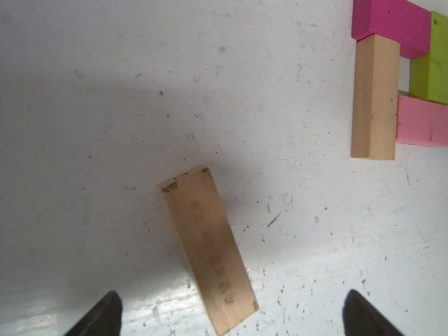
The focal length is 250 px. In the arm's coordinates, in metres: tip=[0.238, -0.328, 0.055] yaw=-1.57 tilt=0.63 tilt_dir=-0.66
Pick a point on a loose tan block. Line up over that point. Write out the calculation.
Loose tan block: at (209, 251)
Where the gripper would land: (207, 273)
Error right in the image ≈ 0.000 m
Error up in the image ≈ 0.010 m
Image right, in the arm's axes = (cos(yaw), sin(yaw)) = (cos(-1.57), sin(-1.57)) = (0.001, -1.000)
Image up, in the arm's axes = (-sin(yaw), cos(yaw)) = (1.000, 0.001)
Move = error right * image right + error up * image up = 0.000 * (0.001, -1.000) + 0.010 * (1.000, 0.001) = (0.010, 0.000) m
Goal = tip + move = (0.238, -0.328) + (0.010, 0.000) = (0.248, -0.328) m
Distance to move = sqrt(0.010^2 + 0.000^2) = 0.010 m
Already lined up (within 0.02 m)? 0.010 < 0.02, so yes
